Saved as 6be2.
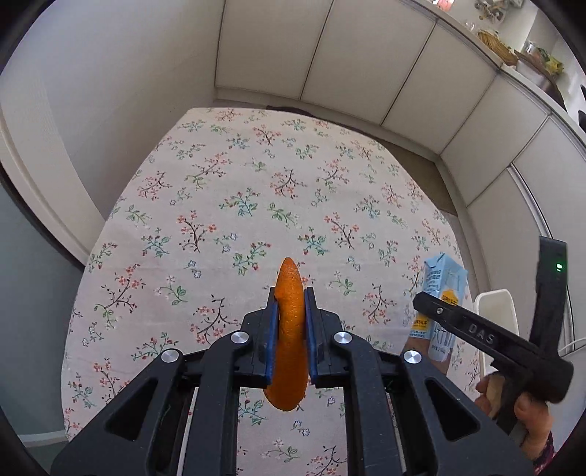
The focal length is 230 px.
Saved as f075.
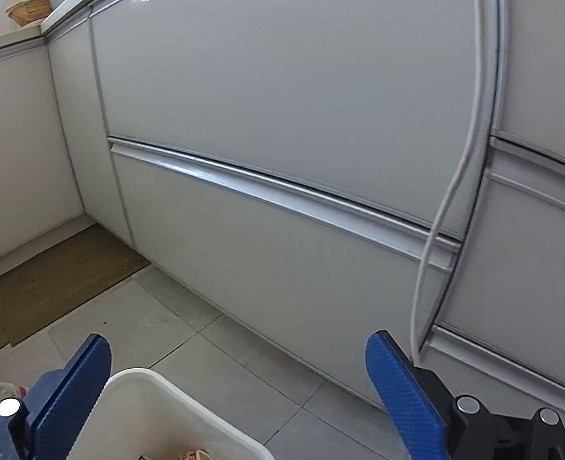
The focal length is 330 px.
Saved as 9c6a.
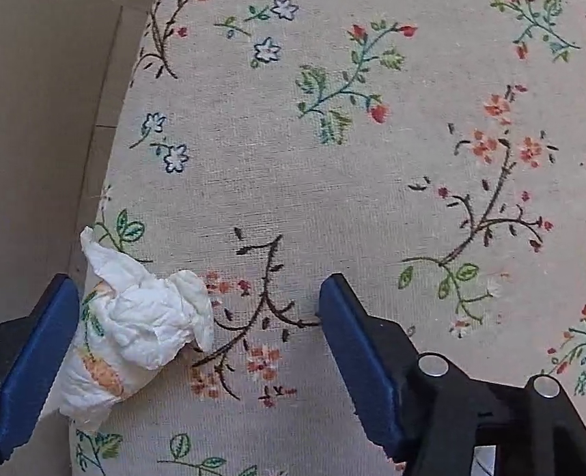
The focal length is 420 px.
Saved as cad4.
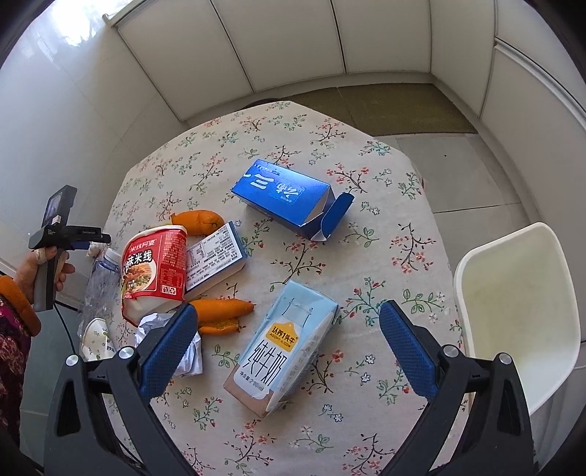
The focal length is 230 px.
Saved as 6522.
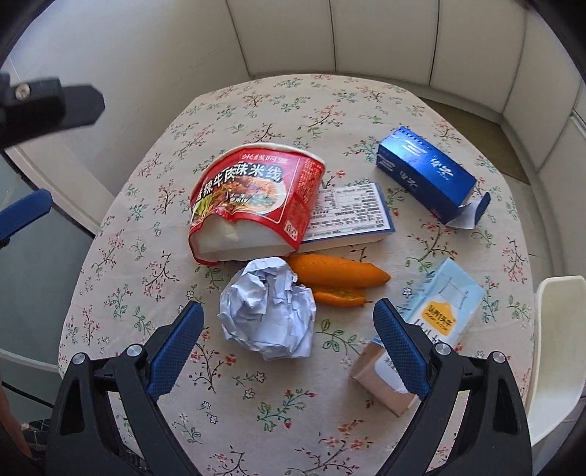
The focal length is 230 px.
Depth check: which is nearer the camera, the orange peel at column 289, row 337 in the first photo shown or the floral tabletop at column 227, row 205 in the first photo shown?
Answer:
the orange peel
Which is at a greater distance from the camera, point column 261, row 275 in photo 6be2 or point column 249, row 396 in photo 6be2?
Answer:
point column 261, row 275 in photo 6be2
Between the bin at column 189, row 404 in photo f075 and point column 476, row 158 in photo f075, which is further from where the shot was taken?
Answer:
the bin at column 189, row 404 in photo f075
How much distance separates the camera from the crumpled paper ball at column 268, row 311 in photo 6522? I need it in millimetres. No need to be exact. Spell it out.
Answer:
one hundred thirty-three millimetres
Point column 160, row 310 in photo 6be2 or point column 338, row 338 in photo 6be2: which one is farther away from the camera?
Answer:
point column 160, row 310 in photo 6be2
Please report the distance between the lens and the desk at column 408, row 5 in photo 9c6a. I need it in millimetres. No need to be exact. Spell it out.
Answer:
one hundred forty-three millimetres
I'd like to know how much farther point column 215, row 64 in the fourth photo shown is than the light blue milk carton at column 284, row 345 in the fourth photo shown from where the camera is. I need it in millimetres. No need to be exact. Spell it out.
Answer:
four hundred ninety-two millimetres
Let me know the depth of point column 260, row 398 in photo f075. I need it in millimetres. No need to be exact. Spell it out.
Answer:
five hundred seventy-seven millimetres
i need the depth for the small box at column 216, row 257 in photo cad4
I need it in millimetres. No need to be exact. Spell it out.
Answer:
two hundred forty-seven millimetres
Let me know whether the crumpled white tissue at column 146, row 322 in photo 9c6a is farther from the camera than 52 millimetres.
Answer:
yes
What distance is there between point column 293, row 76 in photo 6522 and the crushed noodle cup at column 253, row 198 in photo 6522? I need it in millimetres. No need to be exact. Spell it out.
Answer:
three hundred fifty-three millimetres
